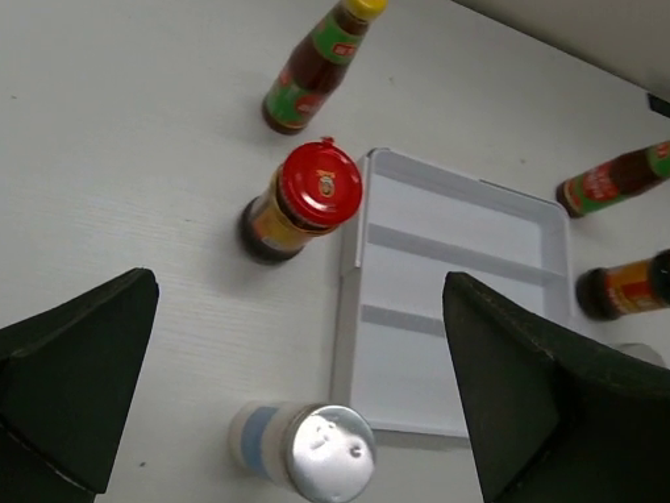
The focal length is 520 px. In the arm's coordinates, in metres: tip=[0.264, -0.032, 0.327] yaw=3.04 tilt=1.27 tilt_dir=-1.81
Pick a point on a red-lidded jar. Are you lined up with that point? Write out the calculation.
Red-lidded jar: at (315, 192)
Going straight down, the gripper lands at: (153, 368)
Offset right in the image ≈ 0.083 m
Offset up in the image ≈ 0.116 m
Image right, in the arm's axes = (cos(yaw), sin(yaw)) = (cos(3.04), sin(3.04)) = (-0.995, 0.101)
Image up, in the arm's axes = (-sin(yaw), cos(yaw)) = (-0.101, -0.995)
Move = offset right · image right + offset up · image up = 0.083 · (-0.995, 0.101) + 0.116 · (-0.101, -0.995) = (-0.094, -0.107) m
Goal = tip + move = (0.264, -0.032) + (-0.094, -0.107) = (0.170, -0.139) m
Distance to move = √((-0.094)² + (-0.107)²) = 0.142 m
Lined up (within 0.02 m)? 0.142 ≥ 0.02, so no
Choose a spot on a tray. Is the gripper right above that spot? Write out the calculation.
Tray: at (428, 221)
Going straight down, the gripper lands at: (153, 368)
Offset right in the image ≈ 0.273 m
Offset up in the image ≈ 0.166 m
Image right, in the arm's axes = (cos(yaw), sin(yaw)) = (cos(3.04), sin(3.04)) = (-0.995, 0.101)
Image up, in the arm's axes = (-sin(yaw), cos(yaw)) = (-0.101, -0.995)
Move = offset right · image right + offset up · image up = 0.273 · (-0.995, 0.101) + 0.166 · (-0.101, -0.995) = (-0.288, -0.138) m
Goal = tip + move = (0.264, -0.032) + (-0.288, -0.138) = (-0.024, -0.170) m
Distance to move = √((-0.288)² + (-0.138)²) = 0.319 m
Lined up (within 0.02 m)? 0.319 ≥ 0.02, so no
